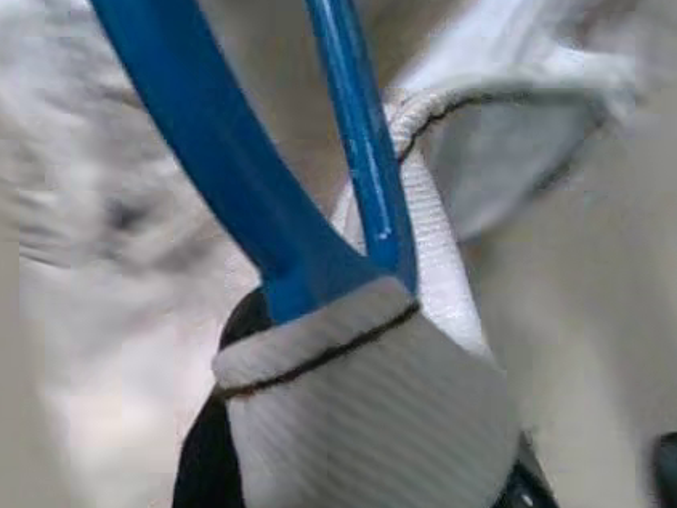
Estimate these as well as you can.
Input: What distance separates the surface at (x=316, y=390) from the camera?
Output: 6.3 centimeters.
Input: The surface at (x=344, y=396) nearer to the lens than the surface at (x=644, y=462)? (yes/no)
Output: Yes.
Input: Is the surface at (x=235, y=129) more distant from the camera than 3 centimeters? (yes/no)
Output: Yes.
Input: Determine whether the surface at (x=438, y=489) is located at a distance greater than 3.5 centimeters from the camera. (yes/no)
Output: Yes.
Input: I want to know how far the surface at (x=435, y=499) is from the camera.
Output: 6.4 centimeters.
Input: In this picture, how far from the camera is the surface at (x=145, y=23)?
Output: 5.6 centimeters.
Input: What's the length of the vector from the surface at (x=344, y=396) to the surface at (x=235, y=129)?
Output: 2.8 centimeters.
